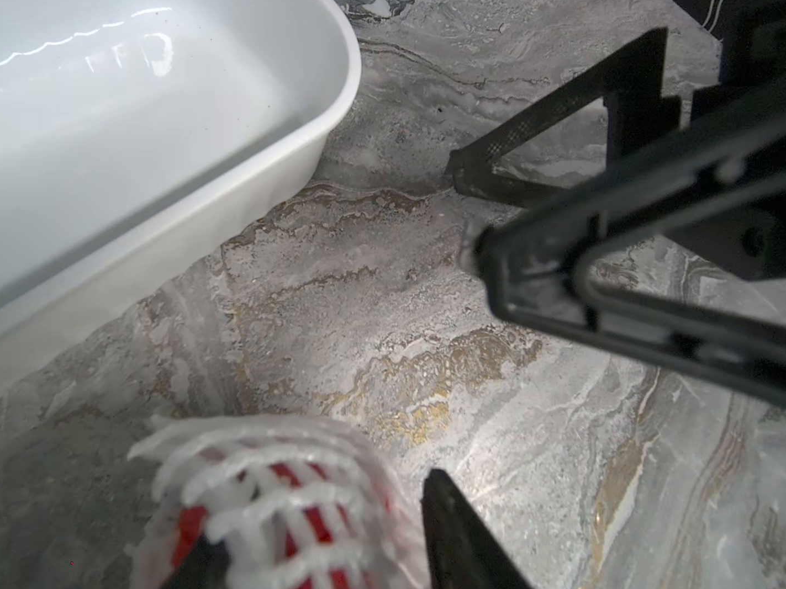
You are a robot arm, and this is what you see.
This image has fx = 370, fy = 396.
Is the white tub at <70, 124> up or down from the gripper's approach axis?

up

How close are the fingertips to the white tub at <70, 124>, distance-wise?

20.5 cm

